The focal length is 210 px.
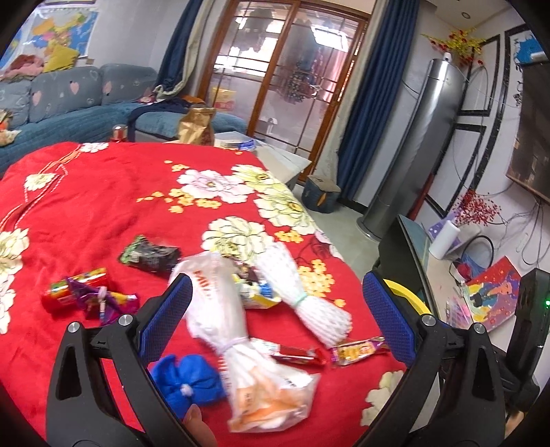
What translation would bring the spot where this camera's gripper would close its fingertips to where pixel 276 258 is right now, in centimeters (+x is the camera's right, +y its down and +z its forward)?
(0.2, 1.0, 10.6)

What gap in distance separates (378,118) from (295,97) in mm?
971

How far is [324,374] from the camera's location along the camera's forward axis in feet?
0.57

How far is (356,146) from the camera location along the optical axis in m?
1.75

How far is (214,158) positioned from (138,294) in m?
0.47

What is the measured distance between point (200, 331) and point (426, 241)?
124.7 centimetres

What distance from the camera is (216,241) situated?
306 millimetres

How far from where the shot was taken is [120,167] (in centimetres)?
38.1

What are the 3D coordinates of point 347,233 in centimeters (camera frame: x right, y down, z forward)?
(61.3, 12.5, 170.1)

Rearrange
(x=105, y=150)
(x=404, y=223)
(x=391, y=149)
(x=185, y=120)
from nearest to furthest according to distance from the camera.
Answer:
(x=105, y=150) < (x=185, y=120) < (x=404, y=223) < (x=391, y=149)

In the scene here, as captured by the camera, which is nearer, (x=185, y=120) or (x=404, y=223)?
(x=185, y=120)

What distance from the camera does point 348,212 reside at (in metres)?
2.06

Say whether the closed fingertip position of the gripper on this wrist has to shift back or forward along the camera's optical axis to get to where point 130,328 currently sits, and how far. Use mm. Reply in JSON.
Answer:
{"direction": "back", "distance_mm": 73}

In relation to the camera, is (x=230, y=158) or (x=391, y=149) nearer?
(x=230, y=158)

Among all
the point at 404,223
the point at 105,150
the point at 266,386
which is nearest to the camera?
the point at 266,386

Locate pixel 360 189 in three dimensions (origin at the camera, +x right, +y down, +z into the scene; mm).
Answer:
(897, -304, 2075)

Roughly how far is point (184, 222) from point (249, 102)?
2.37 m

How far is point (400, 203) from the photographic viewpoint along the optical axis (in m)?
1.62

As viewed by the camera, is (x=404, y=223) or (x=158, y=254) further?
(x=404, y=223)

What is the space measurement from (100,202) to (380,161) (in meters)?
2.18

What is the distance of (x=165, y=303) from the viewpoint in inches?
3.08

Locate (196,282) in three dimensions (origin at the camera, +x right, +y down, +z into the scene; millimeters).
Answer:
(-68, 55, 171)

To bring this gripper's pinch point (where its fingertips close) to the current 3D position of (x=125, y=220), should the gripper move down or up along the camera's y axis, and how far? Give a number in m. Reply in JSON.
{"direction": "up", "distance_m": 0.033}

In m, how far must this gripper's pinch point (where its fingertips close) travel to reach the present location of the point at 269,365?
0.08

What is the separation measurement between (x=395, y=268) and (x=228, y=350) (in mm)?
1085

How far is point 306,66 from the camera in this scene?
6.274 feet

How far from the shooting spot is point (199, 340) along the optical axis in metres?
0.17
